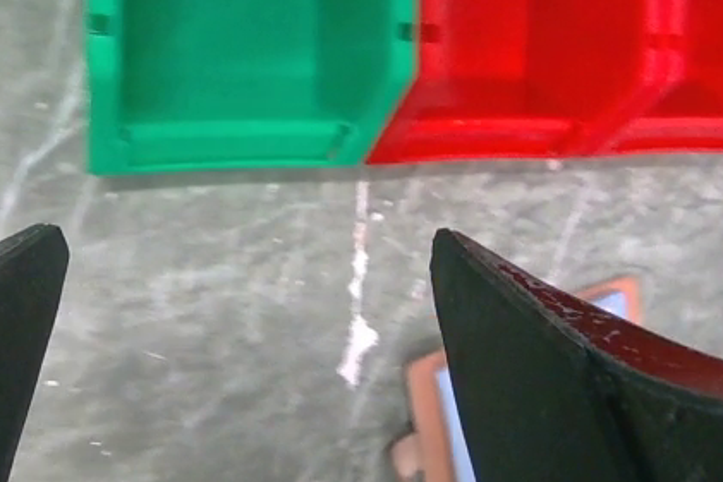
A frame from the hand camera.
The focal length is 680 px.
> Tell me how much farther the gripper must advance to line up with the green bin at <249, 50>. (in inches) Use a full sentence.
For the fingertips to be even with the green bin at <249, 50>, the arm must advance 6.3in.
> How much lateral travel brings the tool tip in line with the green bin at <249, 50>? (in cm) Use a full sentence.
The lateral move that lines the hand up with the green bin at <249, 50> is 1.4cm to the left.
